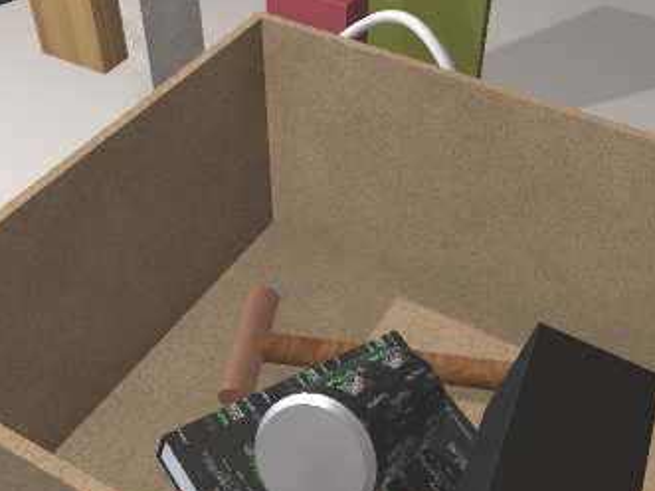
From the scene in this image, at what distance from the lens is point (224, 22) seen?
284.2 cm

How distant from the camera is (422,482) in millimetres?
534

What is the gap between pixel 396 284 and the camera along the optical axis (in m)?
0.79

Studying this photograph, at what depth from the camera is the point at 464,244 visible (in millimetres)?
736

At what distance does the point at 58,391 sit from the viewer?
640mm

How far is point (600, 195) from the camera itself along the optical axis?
0.63 meters

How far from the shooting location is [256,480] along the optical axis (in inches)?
19.83

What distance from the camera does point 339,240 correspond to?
2.678 ft

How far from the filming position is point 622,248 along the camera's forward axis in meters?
0.65
